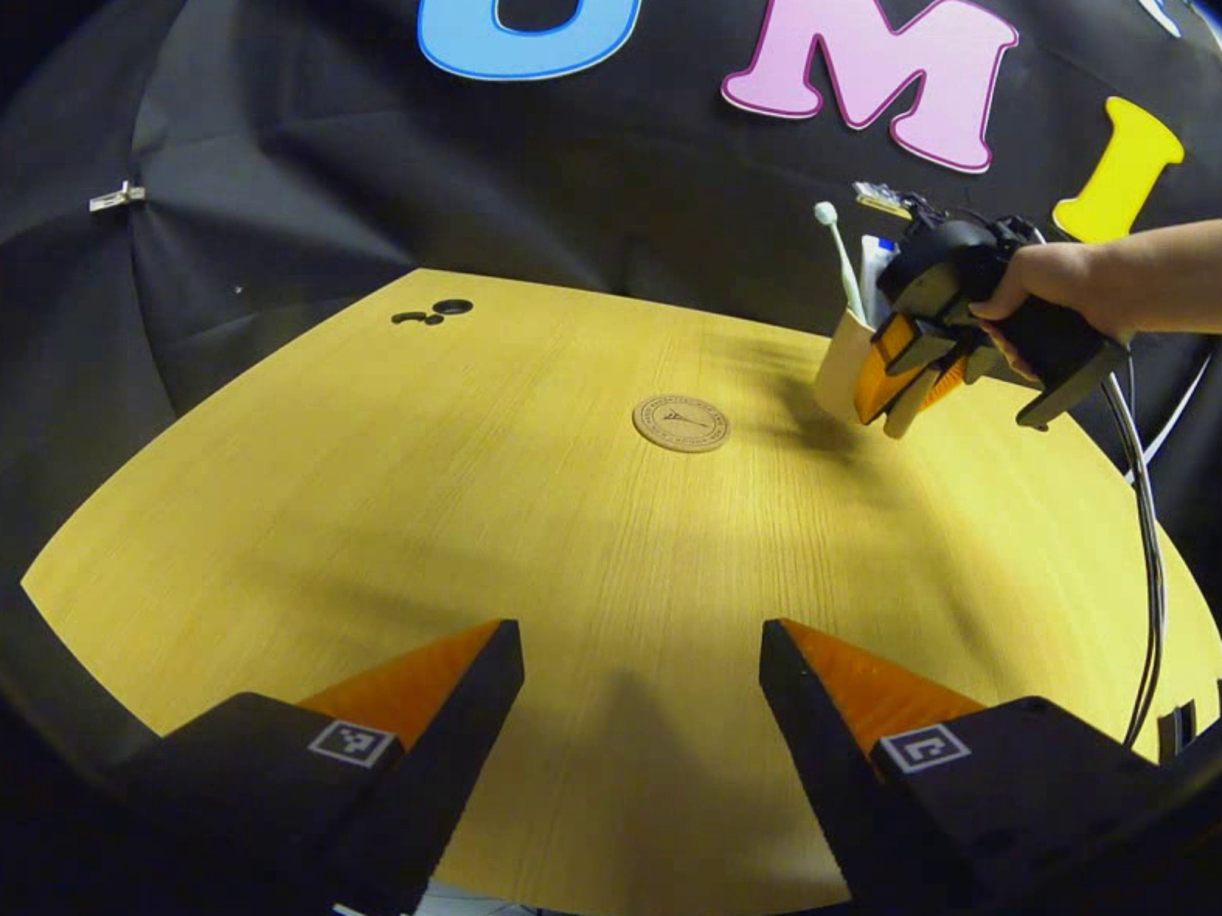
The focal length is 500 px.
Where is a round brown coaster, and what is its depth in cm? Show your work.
Position in the image: (680, 426)
Edge pixels: (634, 423), (730, 423)
Apparent size = 730 - 634 = 96 px
True size ≈ 9.1 cm
Depth = focal length * true size / apparent size = 500 * 9.1 / 96 = 47.4 cm
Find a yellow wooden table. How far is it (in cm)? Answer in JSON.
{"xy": [527, 523], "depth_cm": 31.5}
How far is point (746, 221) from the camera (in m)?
0.584
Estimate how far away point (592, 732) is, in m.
0.195
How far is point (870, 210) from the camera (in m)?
0.542
